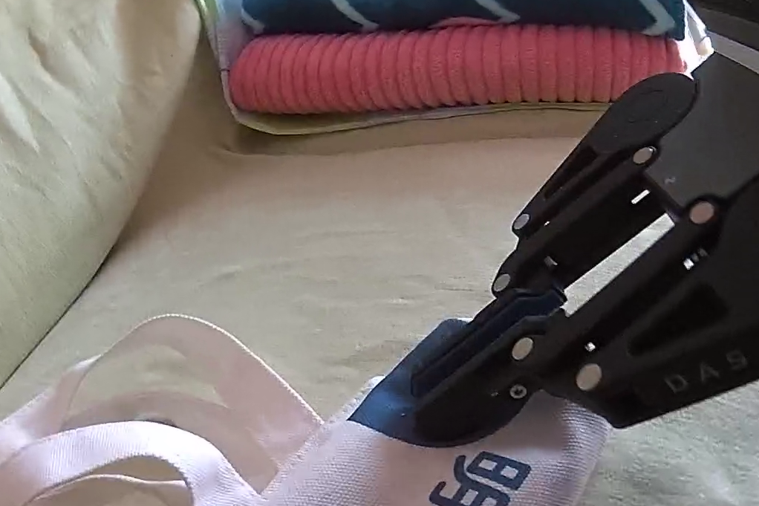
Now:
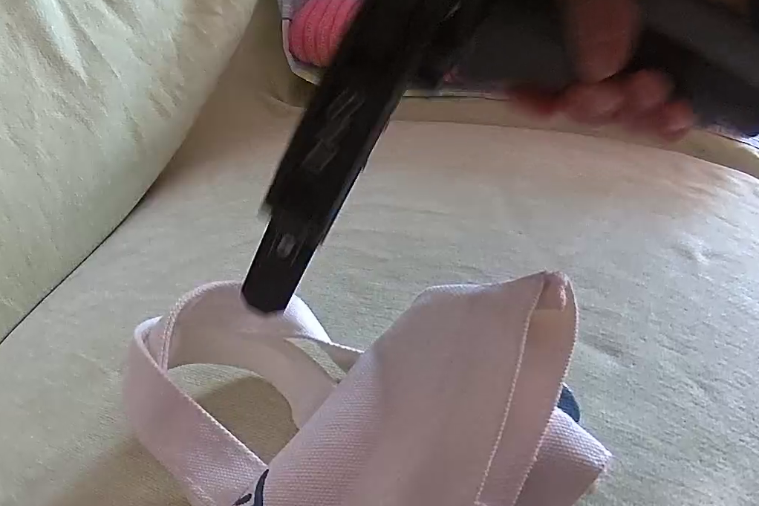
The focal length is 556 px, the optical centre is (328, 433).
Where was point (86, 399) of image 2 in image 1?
hidden
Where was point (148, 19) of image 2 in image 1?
[92, 86]
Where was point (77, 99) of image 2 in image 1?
[31, 169]
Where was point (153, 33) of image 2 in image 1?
[97, 98]
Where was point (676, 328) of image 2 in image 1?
hidden
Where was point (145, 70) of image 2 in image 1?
[93, 135]
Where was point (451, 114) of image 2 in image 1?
[389, 140]
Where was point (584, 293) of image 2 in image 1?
hidden
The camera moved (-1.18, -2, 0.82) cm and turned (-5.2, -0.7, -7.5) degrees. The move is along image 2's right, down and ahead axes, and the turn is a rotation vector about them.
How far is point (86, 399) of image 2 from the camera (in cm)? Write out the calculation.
Same point in image 1: hidden, so can't triangulate
Depth by eye ≈ 32.2 cm
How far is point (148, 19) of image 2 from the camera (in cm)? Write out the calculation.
Same point in image 1: (92, 86)
Lens distortion: too large to triangulate
Depth by eye ≈ 41.8 cm
